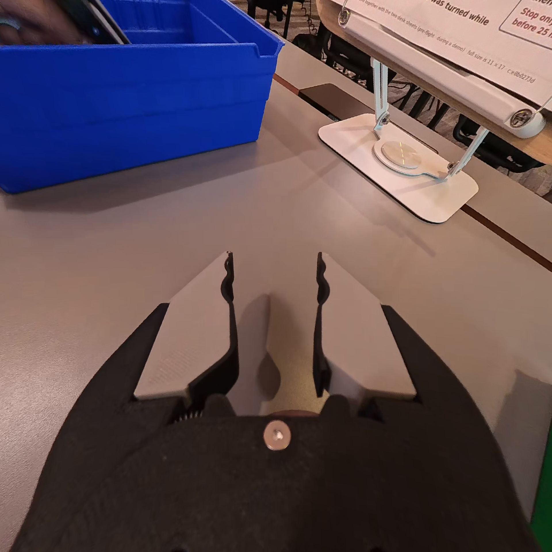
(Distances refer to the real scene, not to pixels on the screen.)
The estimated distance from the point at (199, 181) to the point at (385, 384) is 26.2 centimetres.
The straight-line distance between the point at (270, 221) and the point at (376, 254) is 11.9 centimetres.
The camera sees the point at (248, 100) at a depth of 25.8 centimetres.
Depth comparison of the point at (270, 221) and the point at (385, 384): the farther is the point at (270, 221).
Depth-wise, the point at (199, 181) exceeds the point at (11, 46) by 11.7 centimetres.
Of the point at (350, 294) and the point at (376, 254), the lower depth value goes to the point at (350, 294).
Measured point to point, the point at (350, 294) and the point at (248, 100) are 26.6 centimetres apart.
